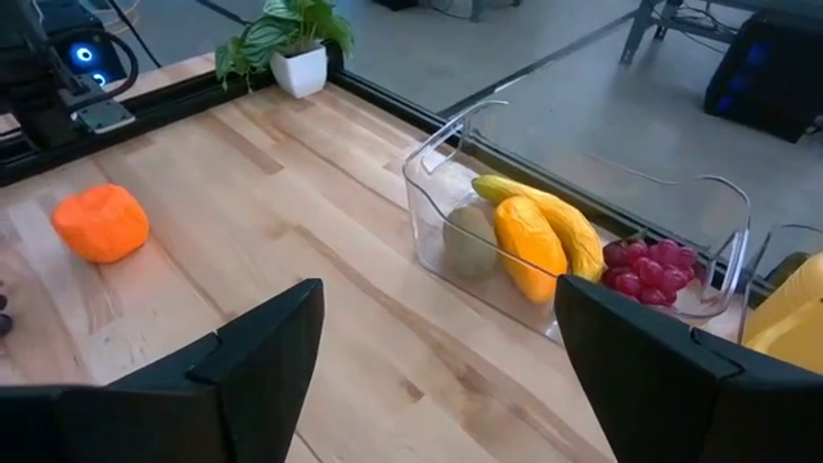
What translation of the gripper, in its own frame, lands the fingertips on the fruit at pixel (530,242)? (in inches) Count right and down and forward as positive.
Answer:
[3.8, 3.4, 9.8]
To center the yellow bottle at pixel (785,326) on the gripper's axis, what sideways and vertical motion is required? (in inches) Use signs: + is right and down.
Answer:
[8.3, 3.4]
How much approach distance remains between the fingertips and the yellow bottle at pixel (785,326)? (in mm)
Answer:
114
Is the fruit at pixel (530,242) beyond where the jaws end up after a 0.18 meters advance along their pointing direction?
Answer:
Yes.
